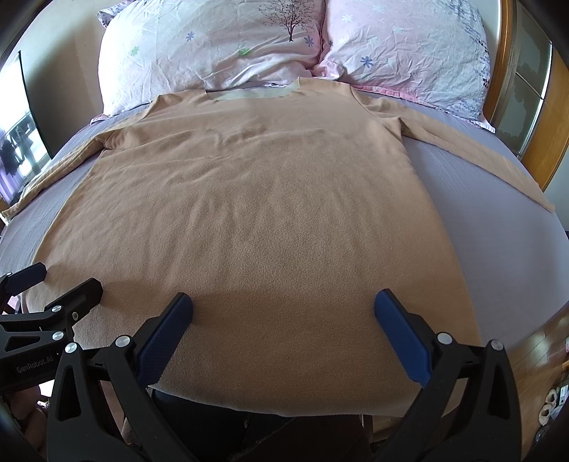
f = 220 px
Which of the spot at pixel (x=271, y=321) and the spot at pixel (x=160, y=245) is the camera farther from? spot at pixel (x=160, y=245)
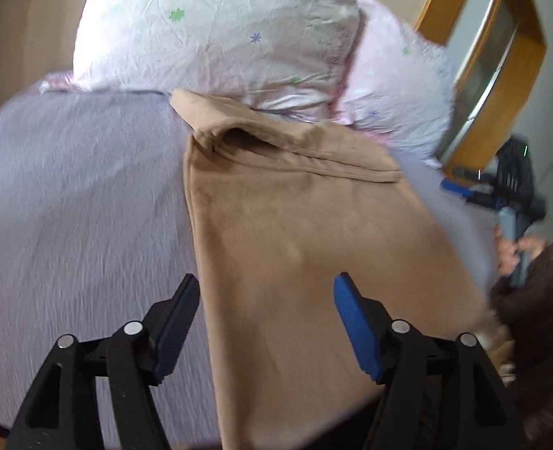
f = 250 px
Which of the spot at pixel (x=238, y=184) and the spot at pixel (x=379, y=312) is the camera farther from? spot at pixel (x=238, y=184)
